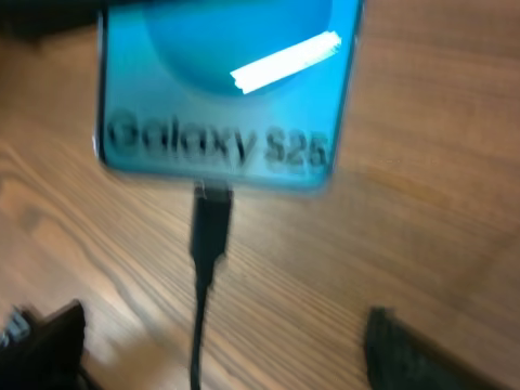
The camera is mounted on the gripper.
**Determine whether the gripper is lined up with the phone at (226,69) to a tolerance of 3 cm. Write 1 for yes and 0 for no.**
0

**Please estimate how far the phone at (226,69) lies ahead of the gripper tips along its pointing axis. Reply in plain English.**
Counting only the direction the gripper points, the phone at (226,69) is ahead of the jaw tips by 1.0 in.

